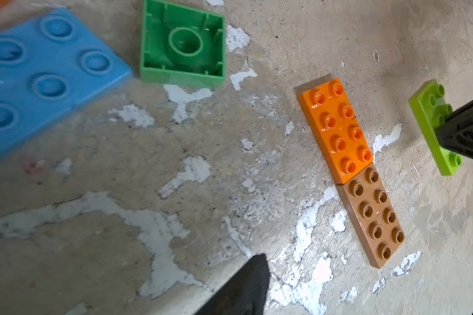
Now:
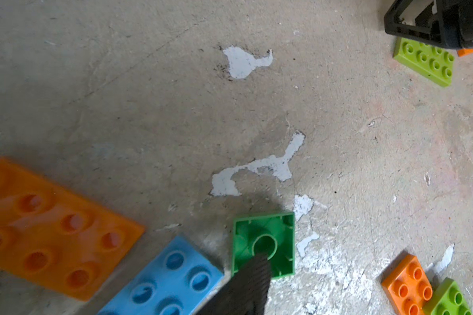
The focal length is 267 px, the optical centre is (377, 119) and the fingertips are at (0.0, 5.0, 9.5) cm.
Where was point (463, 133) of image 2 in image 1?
[412, 27]
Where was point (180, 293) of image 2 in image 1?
[67, 70]
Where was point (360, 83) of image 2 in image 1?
out of view
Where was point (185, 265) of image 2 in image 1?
[75, 41]
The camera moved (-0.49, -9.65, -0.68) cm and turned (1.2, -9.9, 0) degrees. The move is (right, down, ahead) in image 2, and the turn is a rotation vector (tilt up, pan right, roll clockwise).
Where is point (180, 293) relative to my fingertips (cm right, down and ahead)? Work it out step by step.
Same point in image 1: (67, 70)
Lens distortion: small
Corrected for the turn = (67, 70) rotated by (-1.2, 9.9, 0) degrees = (159, 83)
Disparity in y = 83 - 293 = -210 px
Pixels from centre = 83 - 119 = -36 px
Depth = (focal length * move down - pixels from centre * move ahead) / disparity = (267 * (-9.65) - (-36) * (-0.68)) / (-210) = (-2576.55 - 24.48) / (-210) = -2601.03 / (-210) = 12.4 cm
Right of the camera ~ -9.2 cm
Down from the camera ~ 7.6 cm
From the fingertips = (right, down, depth) - fingertips = (-9.2, 7.6, 12.4) - (0.0, 5.0, 9.5) = (-9.2, 2.6, 2.9) cm
Between the fingers? no
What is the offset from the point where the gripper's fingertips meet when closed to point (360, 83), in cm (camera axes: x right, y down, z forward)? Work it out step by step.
Same point in image 1: out of view, so can't triangulate
Estimated depth ~ 21.9 cm
Right of the camera ~ -1.3 cm
Down from the camera ~ -2.7 cm
From the fingertips = (right, down, depth) - fingertips = (-1.3, -2.7, 21.9) - (0.0, 5.0, 9.5) = (-1.3, -7.7, 12.4) cm
Between the fingers? no
